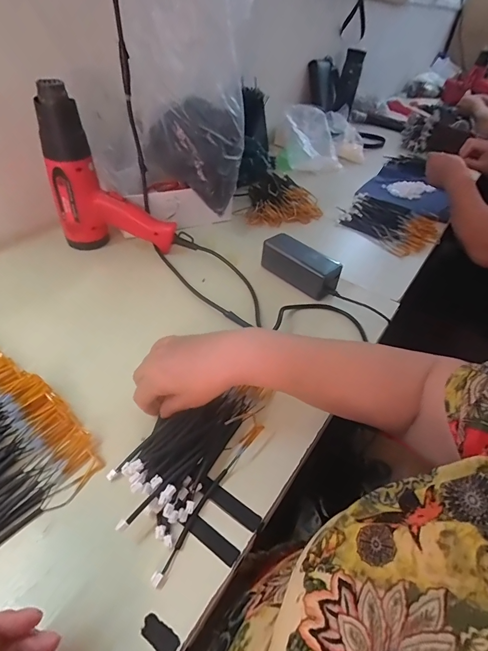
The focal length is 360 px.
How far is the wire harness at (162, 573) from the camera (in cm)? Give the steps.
Endpoints: (258, 423), (152, 585)
Real size ≈ 18.1 cm
Apparent size = √((258 − 152)² + (585 − 423)²) = 194 px
Distance from the camera = focal length × real size ÷ apparent size = 360 × 18.1 ÷ 194 = 33.6 cm
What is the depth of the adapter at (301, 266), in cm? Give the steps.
Endpoints: (263, 246), (337, 286)
Real size ≈ 13.9 cm
Apparent size = √((337 − 263)² + (286 − 246)²) = 84 px
Distance from the camera = focal length × real size ÷ apparent size = 360 × 13.9 ÷ 84 = 59.6 cm
